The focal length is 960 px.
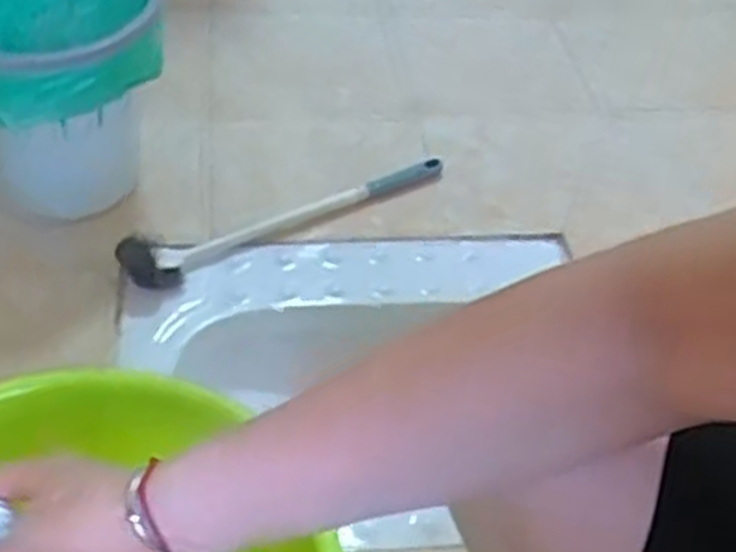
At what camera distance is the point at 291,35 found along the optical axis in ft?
5.067

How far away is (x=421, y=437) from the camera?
0.395 metres

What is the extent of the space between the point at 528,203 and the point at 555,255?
10.5 centimetres

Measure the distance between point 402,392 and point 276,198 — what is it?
967 millimetres

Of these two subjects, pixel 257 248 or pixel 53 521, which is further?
pixel 257 248

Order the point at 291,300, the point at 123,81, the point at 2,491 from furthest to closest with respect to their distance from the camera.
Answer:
the point at 291,300, the point at 123,81, the point at 2,491

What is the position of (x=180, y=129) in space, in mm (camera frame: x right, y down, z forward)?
(-247, -193, 1255)

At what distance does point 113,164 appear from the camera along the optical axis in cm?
117.5

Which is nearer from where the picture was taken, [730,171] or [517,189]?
[517,189]

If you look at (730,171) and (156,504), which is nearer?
(156,504)

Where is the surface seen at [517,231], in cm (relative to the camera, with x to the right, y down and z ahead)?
(20.0, -5.9, 128.7)

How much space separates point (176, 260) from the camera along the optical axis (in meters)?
1.113

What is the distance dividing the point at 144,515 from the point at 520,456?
161 mm

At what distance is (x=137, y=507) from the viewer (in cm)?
41.4

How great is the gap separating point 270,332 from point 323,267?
0.111 m

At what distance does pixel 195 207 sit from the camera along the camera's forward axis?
127.3 centimetres

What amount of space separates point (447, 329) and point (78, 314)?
73.1cm

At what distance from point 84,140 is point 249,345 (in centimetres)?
30.7

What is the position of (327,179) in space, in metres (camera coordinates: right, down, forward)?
(-0.059, -0.140, 1.384)

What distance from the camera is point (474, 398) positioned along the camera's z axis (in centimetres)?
38.5

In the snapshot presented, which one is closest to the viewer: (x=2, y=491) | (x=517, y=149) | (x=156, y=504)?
(x=156, y=504)

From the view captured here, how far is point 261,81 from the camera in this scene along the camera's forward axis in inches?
59.31

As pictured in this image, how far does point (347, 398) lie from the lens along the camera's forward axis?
40.5 centimetres
